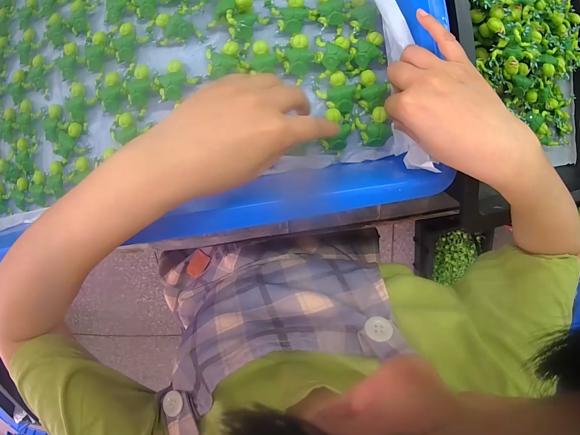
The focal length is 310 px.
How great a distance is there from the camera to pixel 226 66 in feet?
0.83

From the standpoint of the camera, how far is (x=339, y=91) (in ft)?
0.90

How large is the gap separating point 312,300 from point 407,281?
107 millimetres

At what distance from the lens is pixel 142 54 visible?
0.25 m

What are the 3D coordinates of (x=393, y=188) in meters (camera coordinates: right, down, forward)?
(0.082, -0.023, 0.239)

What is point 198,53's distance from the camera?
0.26 m

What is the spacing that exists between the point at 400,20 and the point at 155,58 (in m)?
0.23

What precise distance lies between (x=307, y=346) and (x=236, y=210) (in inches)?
4.42

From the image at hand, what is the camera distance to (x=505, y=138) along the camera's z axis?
163 mm

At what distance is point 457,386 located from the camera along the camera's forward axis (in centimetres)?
18.7

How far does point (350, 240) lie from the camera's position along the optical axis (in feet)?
1.43

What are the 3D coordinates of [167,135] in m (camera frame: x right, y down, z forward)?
(-0.072, -0.046, 0.166)

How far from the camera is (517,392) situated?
0.516 ft

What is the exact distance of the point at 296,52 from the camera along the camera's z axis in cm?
25.5

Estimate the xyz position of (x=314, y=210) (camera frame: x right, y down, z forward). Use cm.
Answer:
(1.8, -0.5, 23.4)

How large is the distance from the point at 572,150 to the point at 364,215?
0.36 m

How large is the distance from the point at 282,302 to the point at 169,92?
0.699 ft
